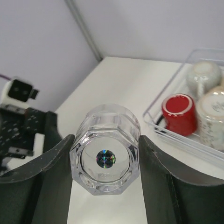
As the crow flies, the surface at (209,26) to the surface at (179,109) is 311 mm.
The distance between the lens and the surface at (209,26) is 561 mm.
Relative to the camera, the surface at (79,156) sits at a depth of 122 mm.
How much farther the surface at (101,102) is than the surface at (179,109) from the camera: 308 mm.
